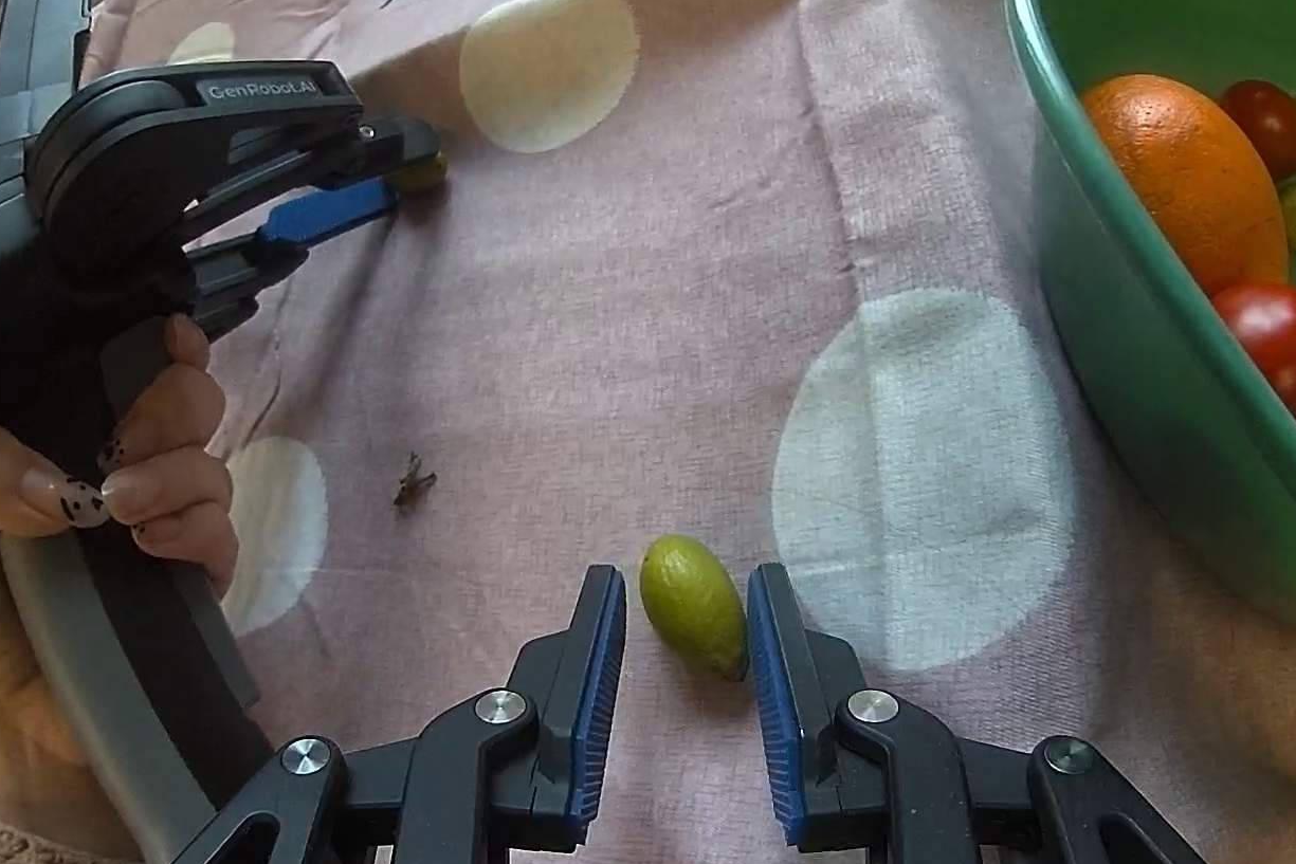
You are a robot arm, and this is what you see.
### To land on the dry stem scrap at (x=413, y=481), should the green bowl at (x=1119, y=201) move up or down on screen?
Down.

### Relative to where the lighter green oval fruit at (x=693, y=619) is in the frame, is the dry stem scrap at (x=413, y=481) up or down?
Up.

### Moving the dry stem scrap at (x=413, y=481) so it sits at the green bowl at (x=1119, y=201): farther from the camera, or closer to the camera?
Closer.

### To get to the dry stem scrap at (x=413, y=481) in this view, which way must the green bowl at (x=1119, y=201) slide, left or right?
Left.

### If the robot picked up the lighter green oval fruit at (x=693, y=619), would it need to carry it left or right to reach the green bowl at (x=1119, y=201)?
Right.

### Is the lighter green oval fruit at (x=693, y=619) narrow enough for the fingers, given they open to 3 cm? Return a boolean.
True

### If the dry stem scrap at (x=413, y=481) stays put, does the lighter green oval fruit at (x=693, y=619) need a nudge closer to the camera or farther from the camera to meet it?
Farther.

